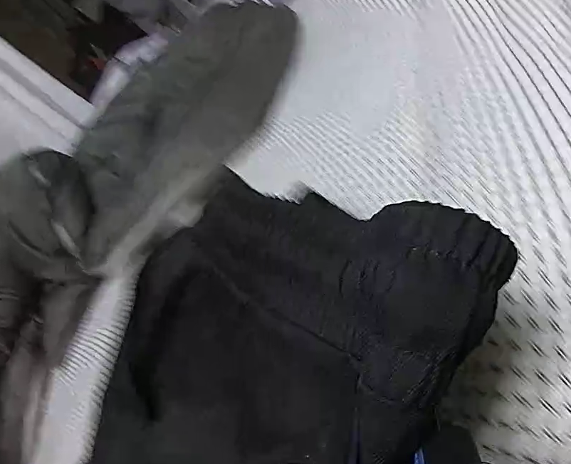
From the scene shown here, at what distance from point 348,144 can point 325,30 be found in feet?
1.107

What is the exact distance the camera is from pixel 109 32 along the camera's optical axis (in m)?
3.223

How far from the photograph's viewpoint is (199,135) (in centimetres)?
59.9

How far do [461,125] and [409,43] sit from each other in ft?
0.530

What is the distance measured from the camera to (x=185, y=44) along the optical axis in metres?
0.922

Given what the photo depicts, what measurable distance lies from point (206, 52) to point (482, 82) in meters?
0.731

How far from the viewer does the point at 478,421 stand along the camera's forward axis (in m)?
0.142

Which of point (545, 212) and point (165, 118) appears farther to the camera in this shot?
point (165, 118)

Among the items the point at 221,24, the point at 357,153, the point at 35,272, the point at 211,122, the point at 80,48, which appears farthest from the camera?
the point at 80,48

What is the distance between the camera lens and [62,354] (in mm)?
703

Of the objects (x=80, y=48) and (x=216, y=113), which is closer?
(x=216, y=113)

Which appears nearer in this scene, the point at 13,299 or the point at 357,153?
the point at 357,153

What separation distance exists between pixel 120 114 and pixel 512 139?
2.910ft

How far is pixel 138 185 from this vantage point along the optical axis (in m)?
0.701

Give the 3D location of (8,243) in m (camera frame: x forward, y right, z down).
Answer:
(0.748, -0.555, 0.004)

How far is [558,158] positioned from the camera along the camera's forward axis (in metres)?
0.179

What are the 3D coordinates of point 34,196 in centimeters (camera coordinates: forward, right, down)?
(73.8, -48.2, -8.0)

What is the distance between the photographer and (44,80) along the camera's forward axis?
4.930 feet

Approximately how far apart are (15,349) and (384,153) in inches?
33.49

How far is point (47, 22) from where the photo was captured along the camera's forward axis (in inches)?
117.38

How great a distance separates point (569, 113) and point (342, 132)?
0.663ft

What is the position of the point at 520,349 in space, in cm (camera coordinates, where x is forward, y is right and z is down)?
(14.6, 8.8, 4.4)

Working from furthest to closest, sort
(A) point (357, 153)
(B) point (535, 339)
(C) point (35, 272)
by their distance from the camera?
(C) point (35, 272) > (A) point (357, 153) > (B) point (535, 339)
